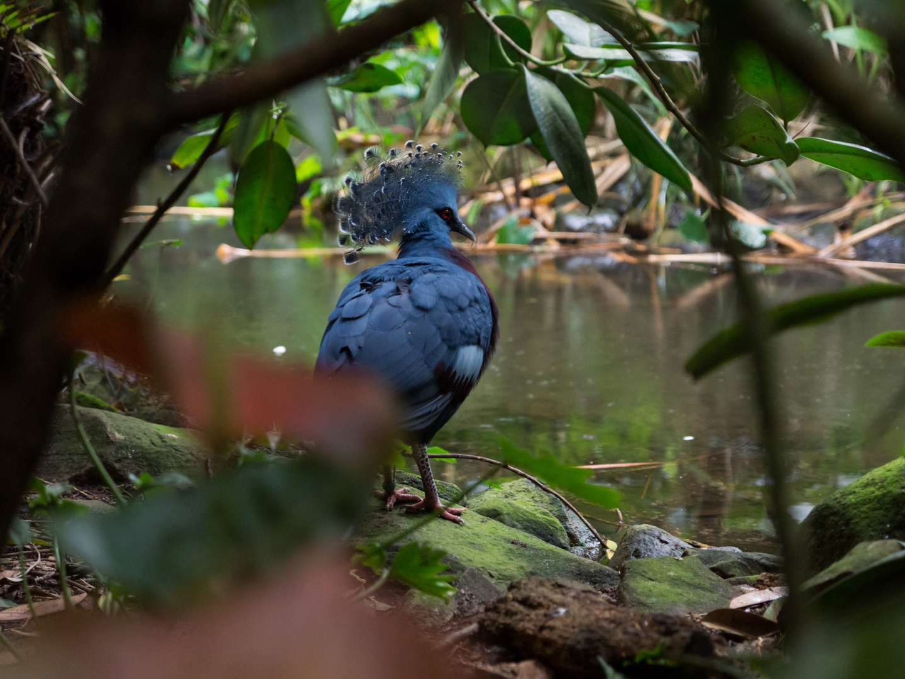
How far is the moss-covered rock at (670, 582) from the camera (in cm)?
347.5
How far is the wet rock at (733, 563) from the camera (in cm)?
363.0
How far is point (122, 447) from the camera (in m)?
3.66
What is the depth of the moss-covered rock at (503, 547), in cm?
358.1
